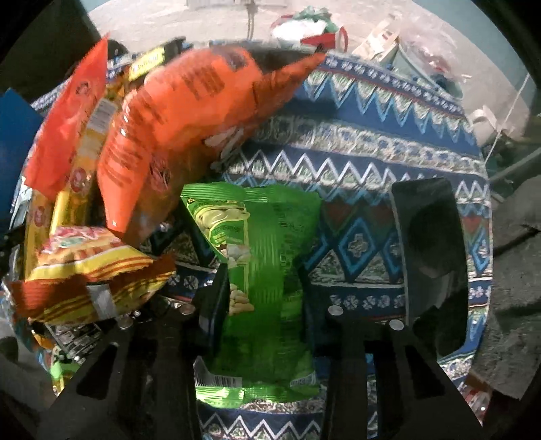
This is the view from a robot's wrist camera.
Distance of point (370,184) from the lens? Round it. approx. 15 centimetres
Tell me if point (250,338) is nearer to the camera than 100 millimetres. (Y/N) Y
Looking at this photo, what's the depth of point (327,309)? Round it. approx. 8 centimetres
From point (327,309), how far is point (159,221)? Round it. approx. 10 centimetres
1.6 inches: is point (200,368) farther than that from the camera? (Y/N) Y
